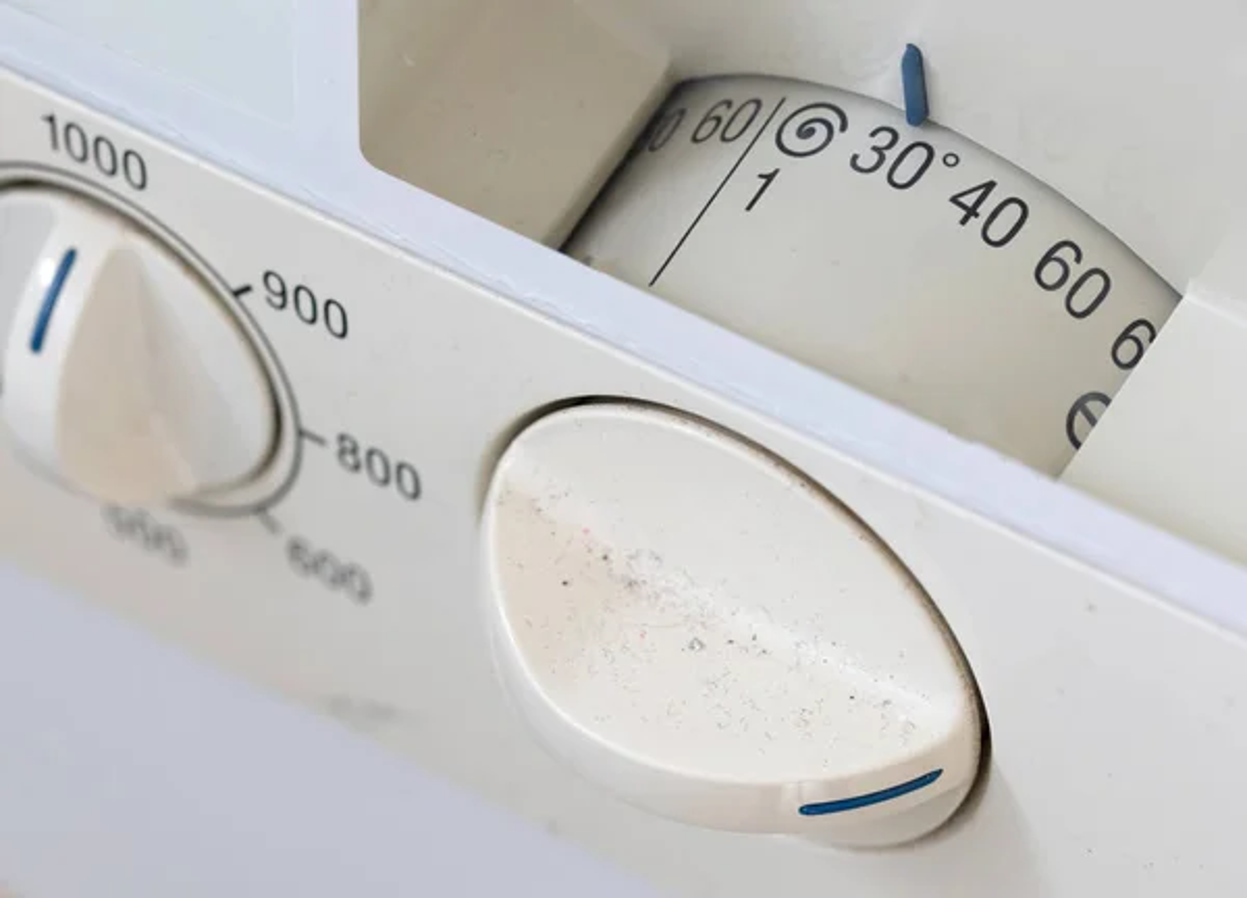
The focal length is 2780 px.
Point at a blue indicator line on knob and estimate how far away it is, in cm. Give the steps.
Position in the image: (869, 797)
Endpoints: (801, 813), (942, 772)
Apparent span = √((942 − 801)² + (813 − 772)²) = 147 px
True span ≈ 1.2 cm
Depth = focal length × true span / apparent span = 2780 × 1.2 / 147 = 22.7 cm
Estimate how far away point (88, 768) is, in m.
0.31
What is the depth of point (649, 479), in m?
0.23
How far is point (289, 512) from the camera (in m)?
0.26
